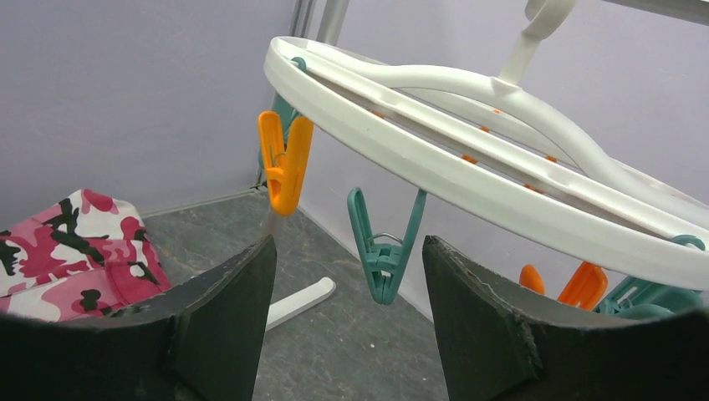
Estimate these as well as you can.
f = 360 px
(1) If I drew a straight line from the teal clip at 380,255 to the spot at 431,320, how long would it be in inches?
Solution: 23.8 inches
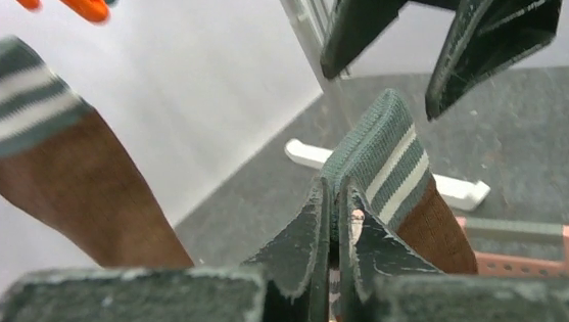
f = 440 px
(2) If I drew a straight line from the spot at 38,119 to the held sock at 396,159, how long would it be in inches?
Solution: 7.4 inches
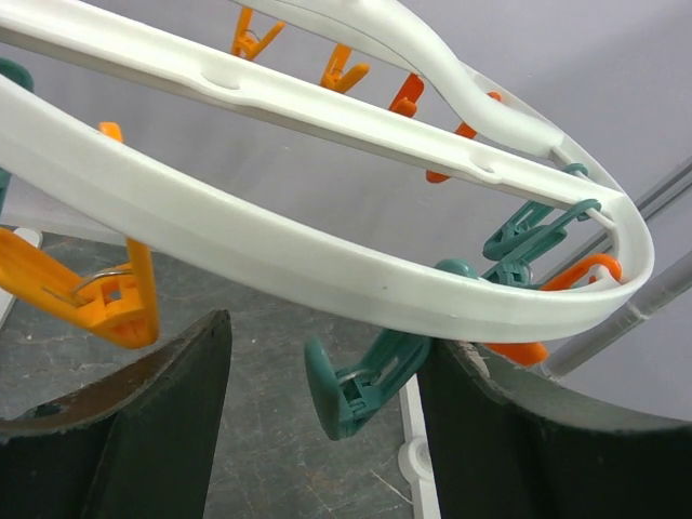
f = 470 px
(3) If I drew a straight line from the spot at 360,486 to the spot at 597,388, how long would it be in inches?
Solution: 18.7 inches
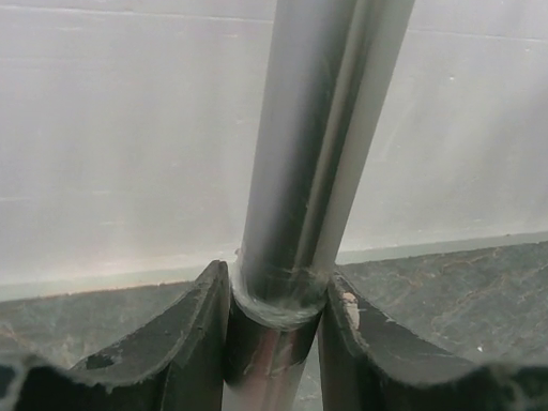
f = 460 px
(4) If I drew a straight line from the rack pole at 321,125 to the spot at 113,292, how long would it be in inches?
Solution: 15.0 inches
